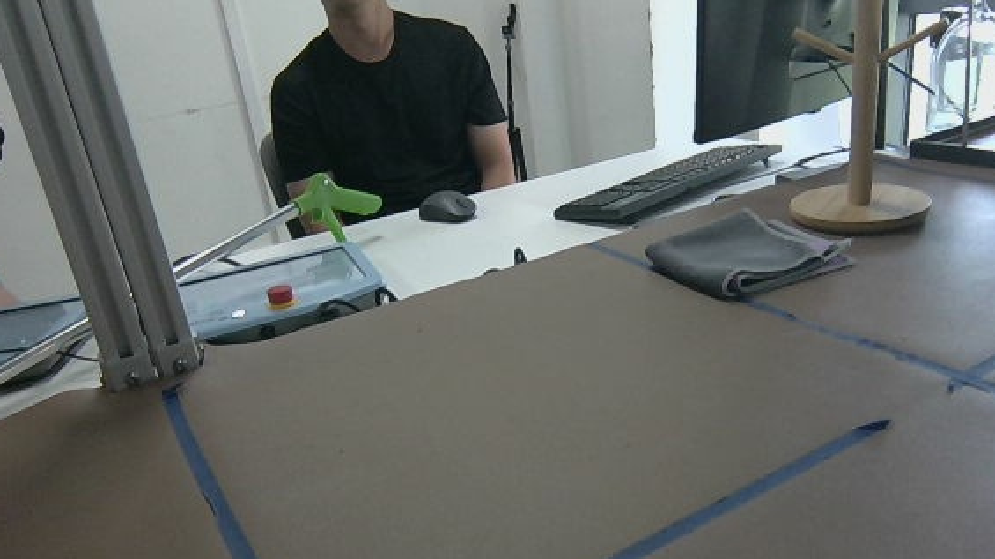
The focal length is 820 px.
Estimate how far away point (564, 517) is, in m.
0.40
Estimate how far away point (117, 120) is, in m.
0.54
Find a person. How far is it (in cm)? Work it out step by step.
Location: (383, 104)
Edges: (274, 81), (479, 47)
Apparent size = √((479 − 274)² + (81 − 47)²) = 208 px
Physical size ≈ 42.8 cm
Depth = focal length × physical size ÷ apparent size = 820 × 42.8 ÷ 208 = 168.7 cm
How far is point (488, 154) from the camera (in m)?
1.77
